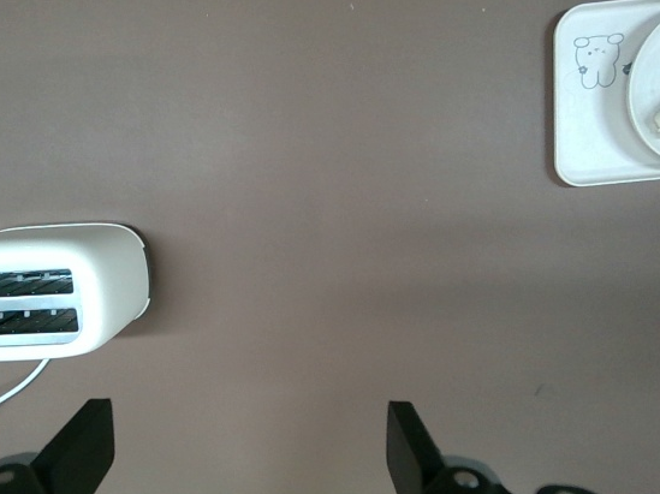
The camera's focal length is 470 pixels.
Compute the distance along the gripper's forward axis from the finger tips to the cream toaster located at (23, 290). Answer in centimetres. No need to be exact. Leave out the unit. -> 35
Exercise: find the lateral displacement from the fingertips to the cream toaster located at (23, 290). Answer in centimetres. No need to be exact. -> left 27
